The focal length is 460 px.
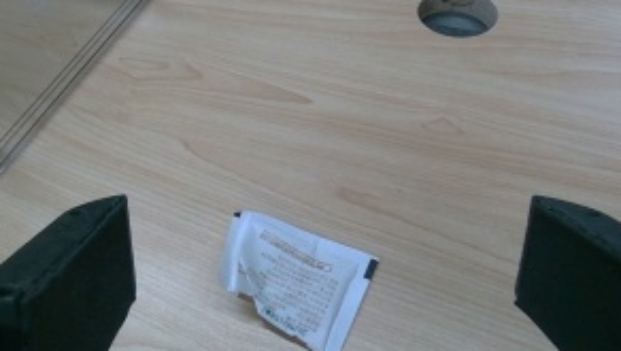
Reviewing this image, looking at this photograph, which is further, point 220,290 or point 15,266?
point 220,290

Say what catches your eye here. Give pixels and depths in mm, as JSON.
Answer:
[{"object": "small white sachet", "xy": [298, 283], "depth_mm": 196}, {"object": "wooden table", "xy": [498, 145], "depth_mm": 242}]

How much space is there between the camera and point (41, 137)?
261mm

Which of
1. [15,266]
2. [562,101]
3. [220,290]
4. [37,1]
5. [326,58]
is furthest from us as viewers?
[37,1]

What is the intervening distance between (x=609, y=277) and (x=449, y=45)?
23.6cm

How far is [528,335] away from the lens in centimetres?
18.8

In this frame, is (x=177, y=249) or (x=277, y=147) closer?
(x=177, y=249)

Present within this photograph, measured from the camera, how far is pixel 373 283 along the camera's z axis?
20.2 centimetres

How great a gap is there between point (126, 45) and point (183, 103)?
0.074m

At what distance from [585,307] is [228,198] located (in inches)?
6.89

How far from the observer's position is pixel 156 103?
0.272 metres

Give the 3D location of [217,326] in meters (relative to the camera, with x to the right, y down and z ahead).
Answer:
(-0.040, 0.065, 0.193)

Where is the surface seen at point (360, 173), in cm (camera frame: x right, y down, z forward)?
(2.5, -0.1, 23.6)

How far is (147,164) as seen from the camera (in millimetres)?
246

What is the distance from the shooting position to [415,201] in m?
0.226

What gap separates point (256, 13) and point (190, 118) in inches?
3.86

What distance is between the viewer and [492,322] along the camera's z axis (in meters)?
0.191

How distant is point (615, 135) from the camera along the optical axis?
0.798 ft
